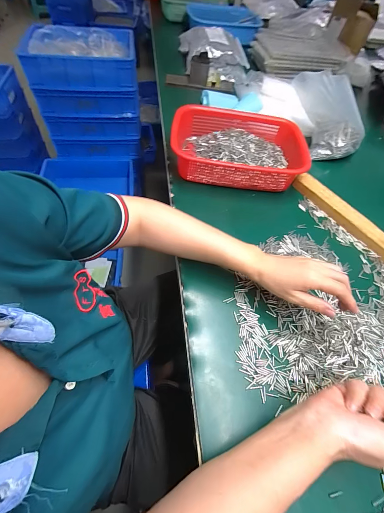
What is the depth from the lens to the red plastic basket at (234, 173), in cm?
56.9
